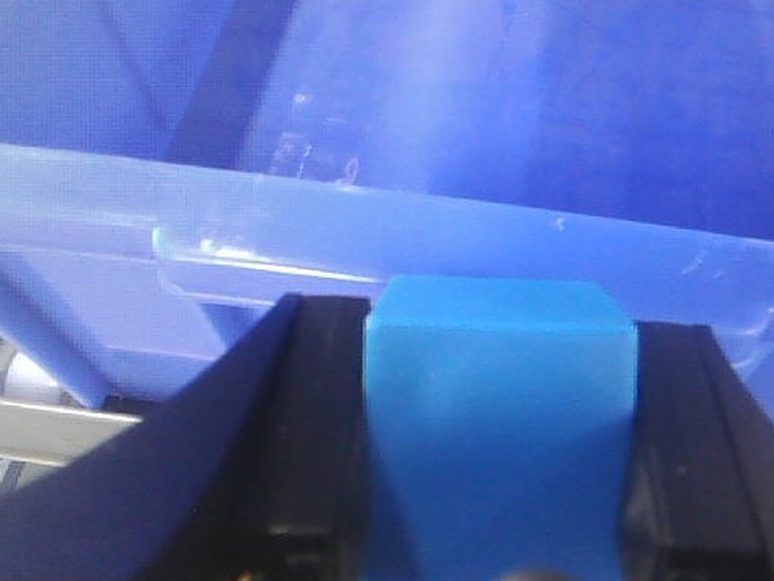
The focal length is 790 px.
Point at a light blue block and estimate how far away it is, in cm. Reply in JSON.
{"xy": [500, 381], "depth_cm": 9.6}
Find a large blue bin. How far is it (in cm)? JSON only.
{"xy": [715, 71], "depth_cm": 41.8}
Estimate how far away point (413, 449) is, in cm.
9.6
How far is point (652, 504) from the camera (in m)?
0.08
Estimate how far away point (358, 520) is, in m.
0.09
